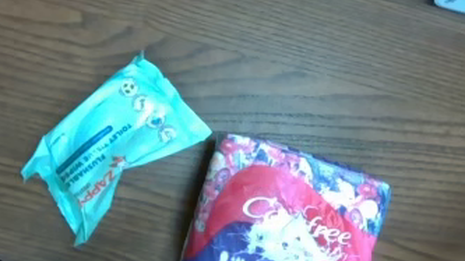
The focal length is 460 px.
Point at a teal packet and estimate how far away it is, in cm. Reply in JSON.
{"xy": [133, 123], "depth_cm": 32.8}
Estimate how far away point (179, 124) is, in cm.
33.5
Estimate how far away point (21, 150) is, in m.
0.34
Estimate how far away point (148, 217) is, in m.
0.35
